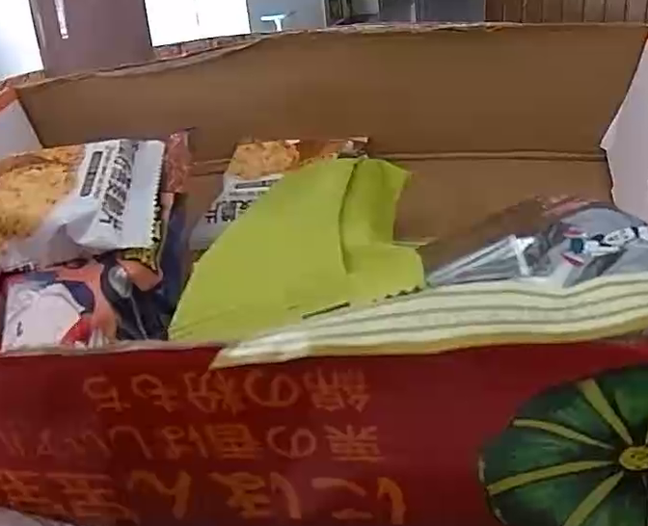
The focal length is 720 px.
Q: Please tell me the depth of the surface at (35, 94) as seen from the camera. Report lengths in cm.
A: around 36.5 centimeters
Q: Please tell me the depth of the surface at (440, 75) as seen from the camera. Report lengths in cm.
A: around 31.6 centimeters
Q: Please tell me the depth of the surface at (418, 344) as seen from the camera. Report lengths in cm.
A: around 11.1 centimeters
Q: Please tell me the depth of the surface at (124, 517) as seen from the camera. Report lengths in cm.
A: around 16.7 centimeters
Q: Please tell me the depth of the surface at (240, 417) as seen from the camera. Report lengths in cm.
A: around 13.3 centimeters
Q: Please tell me the depth of the surface at (594, 338) as seen from the camera. Report lengths in cm.
A: around 10.6 centimeters
